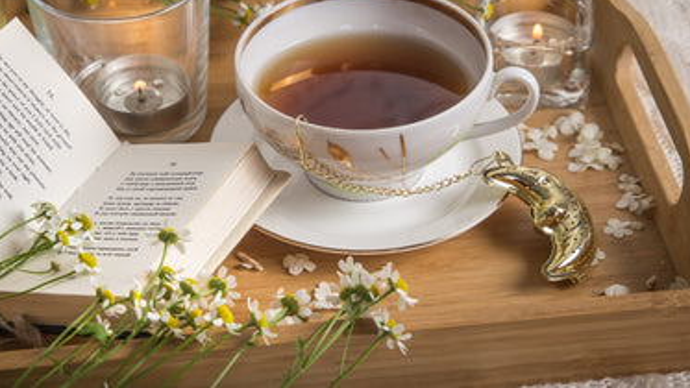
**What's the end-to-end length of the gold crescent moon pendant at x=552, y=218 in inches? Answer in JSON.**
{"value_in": 2.1}

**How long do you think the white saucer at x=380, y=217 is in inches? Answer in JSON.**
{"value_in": 4.8}

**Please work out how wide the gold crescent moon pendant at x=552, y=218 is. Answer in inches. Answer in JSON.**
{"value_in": 0.8}

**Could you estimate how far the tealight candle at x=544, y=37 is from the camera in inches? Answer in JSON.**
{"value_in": 30.6}

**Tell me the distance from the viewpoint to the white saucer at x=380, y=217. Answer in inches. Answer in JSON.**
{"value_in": 26.6}

